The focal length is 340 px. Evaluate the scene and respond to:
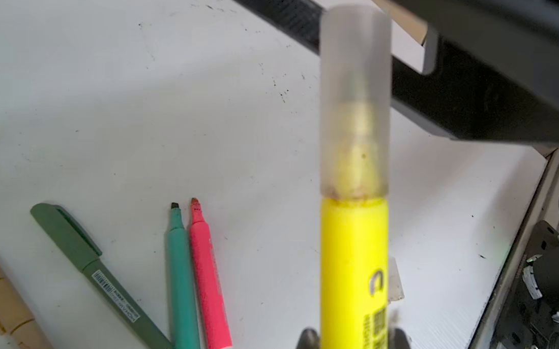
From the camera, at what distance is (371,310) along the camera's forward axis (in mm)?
65

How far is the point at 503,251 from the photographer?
0.370 metres

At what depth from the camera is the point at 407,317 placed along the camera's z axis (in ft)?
0.996

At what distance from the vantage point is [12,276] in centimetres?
26.7

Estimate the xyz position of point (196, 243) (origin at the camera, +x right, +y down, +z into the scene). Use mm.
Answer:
(-61, 50, 291)

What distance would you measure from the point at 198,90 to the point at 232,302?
0.701ft

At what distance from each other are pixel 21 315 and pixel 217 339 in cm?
11.4

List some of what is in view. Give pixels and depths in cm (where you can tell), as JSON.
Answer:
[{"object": "yellow marker", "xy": [355, 268]}, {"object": "green marker", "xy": [182, 295], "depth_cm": 27.0}, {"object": "dark green pen", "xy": [99, 279], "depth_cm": 26.5}, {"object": "tan pen", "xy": [30, 342], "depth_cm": 24.2}, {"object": "clear cap", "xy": [355, 89]}]

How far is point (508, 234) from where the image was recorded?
0.386 metres

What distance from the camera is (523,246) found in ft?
1.249

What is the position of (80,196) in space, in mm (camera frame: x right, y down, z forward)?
(-147, 14, 304)

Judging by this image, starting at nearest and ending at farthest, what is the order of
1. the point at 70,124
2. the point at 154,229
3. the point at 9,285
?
1. the point at 9,285
2. the point at 154,229
3. the point at 70,124

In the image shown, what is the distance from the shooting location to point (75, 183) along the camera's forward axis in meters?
0.308

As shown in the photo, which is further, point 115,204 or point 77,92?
point 77,92

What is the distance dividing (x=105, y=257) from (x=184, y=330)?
79 millimetres

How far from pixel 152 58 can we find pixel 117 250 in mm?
204

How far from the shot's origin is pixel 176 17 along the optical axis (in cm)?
44.5

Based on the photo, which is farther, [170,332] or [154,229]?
[154,229]
